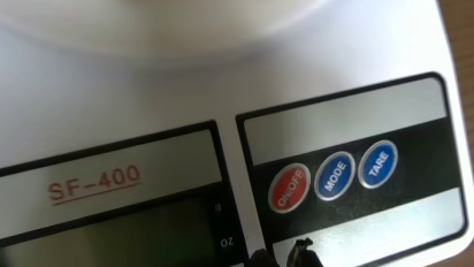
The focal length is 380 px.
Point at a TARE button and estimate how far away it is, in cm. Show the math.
Location: (379, 162)
Opposite edges: (366, 188), (389, 141)
Span in the image = √((389 - 366)² + (188 - 141)²) = 52 px
Physical span ≈ 1.6 cm
Depth = focal length × physical span / span in the image = 380 × 1.6 / 52 = 11.7 cm
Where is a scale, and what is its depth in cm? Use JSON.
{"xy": [134, 154], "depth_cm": 9.9}
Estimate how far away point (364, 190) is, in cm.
11.5
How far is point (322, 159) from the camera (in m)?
0.111
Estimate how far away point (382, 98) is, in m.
0.115
